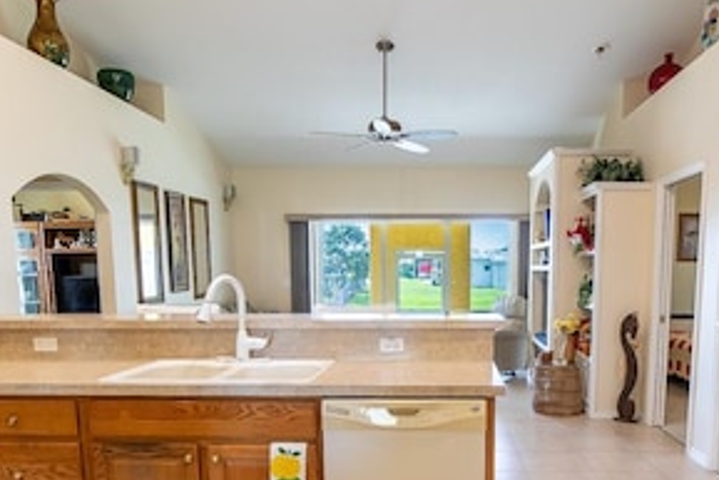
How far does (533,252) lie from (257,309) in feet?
12.0

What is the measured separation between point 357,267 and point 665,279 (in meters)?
4.53

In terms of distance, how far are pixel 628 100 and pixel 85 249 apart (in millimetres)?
5363

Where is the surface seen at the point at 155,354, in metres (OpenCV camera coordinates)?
(-0.90, 0.55, 2.83)

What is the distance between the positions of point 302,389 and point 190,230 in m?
5.26

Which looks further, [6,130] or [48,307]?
[48,307]

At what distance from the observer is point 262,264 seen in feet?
27.1

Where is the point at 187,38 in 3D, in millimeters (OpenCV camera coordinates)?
(-1378, -1603, 5694)

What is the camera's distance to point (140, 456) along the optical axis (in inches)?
89.2

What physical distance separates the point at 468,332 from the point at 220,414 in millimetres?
1096

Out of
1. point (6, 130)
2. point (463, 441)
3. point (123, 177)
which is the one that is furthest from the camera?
point (123, 177)

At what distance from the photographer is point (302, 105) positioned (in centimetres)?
680

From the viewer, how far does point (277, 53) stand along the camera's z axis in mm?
5827

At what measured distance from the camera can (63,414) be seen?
7.61 ft

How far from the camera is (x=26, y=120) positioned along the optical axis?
4.49 meters

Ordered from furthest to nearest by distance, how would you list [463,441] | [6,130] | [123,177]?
[123,177] > [6,130] > [463,441]

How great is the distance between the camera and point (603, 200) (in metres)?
4.85

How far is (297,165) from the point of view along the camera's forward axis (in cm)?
822

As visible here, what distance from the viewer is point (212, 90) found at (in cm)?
664

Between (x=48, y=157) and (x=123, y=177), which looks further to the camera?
(x=123, y=177)

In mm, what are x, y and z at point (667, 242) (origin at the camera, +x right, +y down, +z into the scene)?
(2419, 37, 4506)

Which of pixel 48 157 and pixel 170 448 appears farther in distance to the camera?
pixel 48 157

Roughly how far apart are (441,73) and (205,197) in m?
3.20
